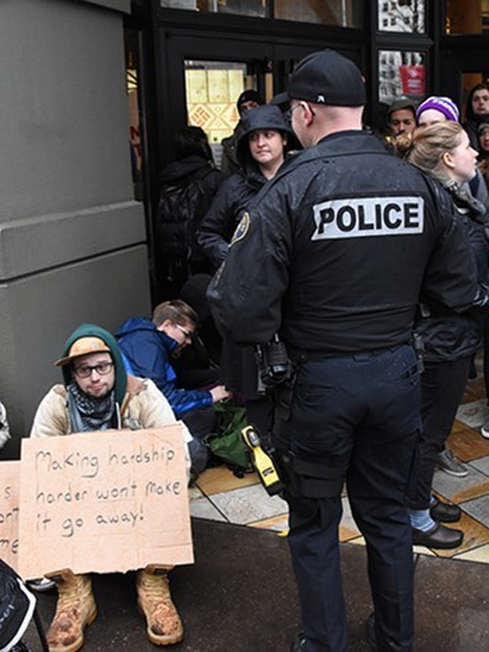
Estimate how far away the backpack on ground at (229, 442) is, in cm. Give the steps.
Opposite edges: (232, 402), (235, 473)
Physical span ≈ 37.4 cm
Apparent span = √((235 − 232)² + (473 − 402)²) = 71 px
Focal length ≈ 830 px
Depth = focal length × physical span / apparent span = 830 × 37.4 / 71 = 437.2 cm
